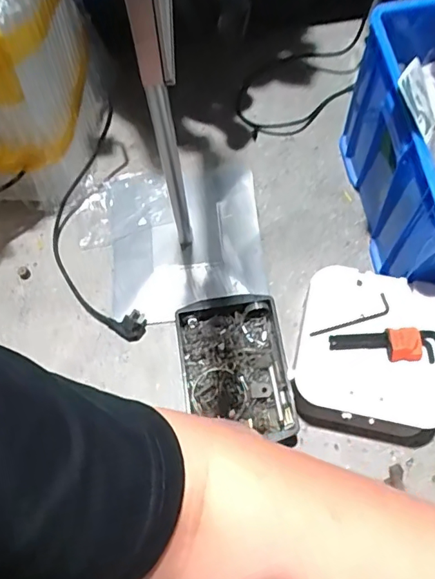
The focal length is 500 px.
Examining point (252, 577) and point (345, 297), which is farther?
point (345, 297)

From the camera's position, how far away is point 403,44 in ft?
2.804

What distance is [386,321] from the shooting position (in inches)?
31.55

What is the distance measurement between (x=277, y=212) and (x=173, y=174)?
294 mm

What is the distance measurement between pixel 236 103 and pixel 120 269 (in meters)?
0.496

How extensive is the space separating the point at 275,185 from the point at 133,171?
0.309 metres

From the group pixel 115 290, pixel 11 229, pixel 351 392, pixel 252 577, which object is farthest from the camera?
pixel 11 229

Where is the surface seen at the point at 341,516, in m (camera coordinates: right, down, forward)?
(0.060, 0.110, 0.240)

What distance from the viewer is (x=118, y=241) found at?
3.344ft

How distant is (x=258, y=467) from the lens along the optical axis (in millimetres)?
250

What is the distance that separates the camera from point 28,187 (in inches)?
39.66

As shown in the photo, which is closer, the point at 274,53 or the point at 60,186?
the point at 60,186

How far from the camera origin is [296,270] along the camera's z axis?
3.190 feet

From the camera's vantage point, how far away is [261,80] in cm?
113.4

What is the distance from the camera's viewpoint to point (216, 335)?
2.865ft

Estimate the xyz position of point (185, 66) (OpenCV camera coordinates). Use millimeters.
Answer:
(-59, -416, 937)

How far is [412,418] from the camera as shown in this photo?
29.61 inches

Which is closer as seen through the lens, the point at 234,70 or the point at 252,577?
the point at 252,577

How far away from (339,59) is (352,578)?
115.5cm

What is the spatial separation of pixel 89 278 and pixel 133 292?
97 mm

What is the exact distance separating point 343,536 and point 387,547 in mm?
21

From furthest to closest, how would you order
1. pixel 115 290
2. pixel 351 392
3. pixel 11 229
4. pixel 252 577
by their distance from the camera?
pixel 11 229
pixel 115 290
pixel 351 392
pixel 252 577

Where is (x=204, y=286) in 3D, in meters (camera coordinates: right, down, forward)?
(-0.025, -0.006, 0.961)
